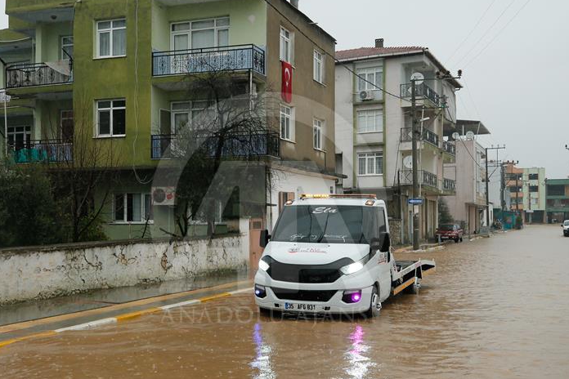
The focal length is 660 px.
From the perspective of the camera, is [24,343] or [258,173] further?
[258,173]

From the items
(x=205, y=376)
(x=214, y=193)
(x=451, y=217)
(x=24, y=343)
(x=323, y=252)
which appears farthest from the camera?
(x=451, y=217)

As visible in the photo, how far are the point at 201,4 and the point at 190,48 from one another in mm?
1947

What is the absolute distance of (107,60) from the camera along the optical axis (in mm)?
27288

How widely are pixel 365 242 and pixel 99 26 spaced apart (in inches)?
790

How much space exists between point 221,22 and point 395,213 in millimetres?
26890

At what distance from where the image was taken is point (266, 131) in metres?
24.1

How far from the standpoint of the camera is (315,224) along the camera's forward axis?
12276 mm

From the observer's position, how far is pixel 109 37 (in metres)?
27.7

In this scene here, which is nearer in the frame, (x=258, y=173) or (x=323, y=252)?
(x=323, y=252)

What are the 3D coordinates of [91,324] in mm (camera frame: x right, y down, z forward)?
(-3118, 2182, 10481)

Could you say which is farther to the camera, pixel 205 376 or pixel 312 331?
pixel 312 331

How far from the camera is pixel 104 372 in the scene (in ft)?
24.1

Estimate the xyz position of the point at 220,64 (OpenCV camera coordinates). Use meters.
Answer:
(-2.56, -5.00, 26.37)

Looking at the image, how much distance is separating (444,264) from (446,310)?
550 inches

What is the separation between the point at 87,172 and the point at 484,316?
450 inches

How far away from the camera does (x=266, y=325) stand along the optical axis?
10.8 metres

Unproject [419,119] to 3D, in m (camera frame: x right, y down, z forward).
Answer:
(10.22, -5.27, 50.17)

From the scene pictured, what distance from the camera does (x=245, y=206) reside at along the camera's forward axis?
25027mm

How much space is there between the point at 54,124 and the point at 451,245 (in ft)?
92.6

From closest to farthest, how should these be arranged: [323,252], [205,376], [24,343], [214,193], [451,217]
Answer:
[205,376]
[24,343]
[323,252]
[214,193]
[451,217]

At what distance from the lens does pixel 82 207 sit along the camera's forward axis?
59.7 feet

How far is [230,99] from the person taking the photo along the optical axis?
2312 centimetres
